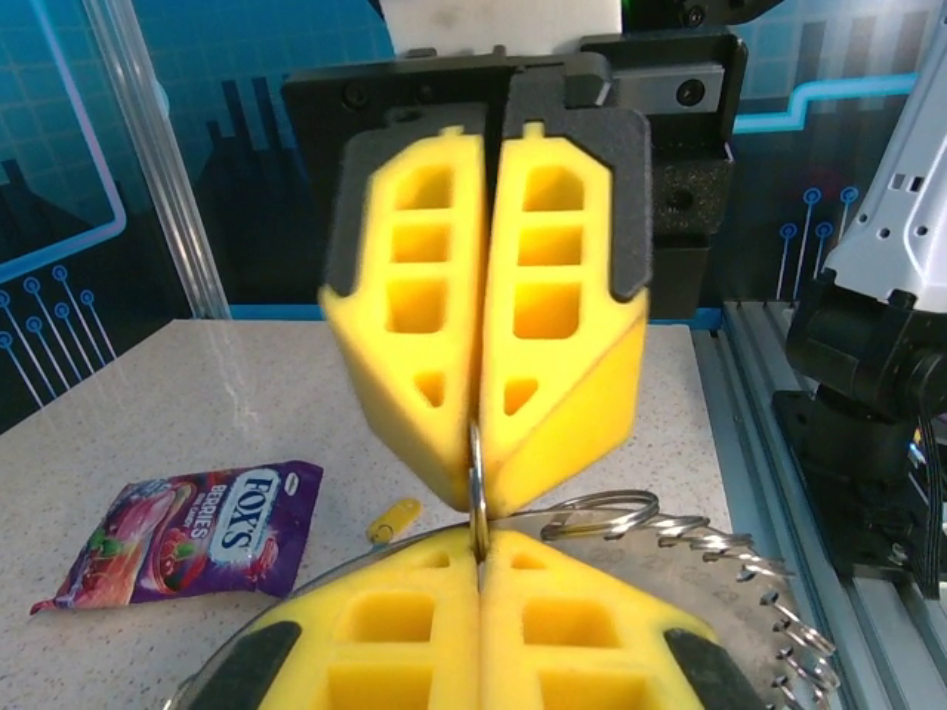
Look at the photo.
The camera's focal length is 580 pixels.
**In an unmirrored copy of the camera image, which side of the candy packet seen at <176, 533> would the yellow key tag seen at <394, 518> appear on: right or left?**
right

**To tow the candy packet seen at <176, 533> over to the yellow key tag seen at <394, 518>, which way should the robot drag it, right or left?**
right

